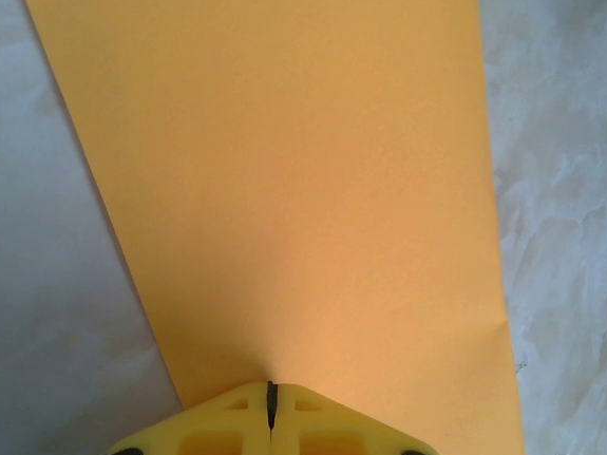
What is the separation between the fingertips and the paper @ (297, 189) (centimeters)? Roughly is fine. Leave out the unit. 5
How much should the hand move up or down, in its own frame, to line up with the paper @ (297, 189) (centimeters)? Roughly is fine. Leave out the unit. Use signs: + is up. 5
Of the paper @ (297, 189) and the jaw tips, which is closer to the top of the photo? the paper @ (297, 189)
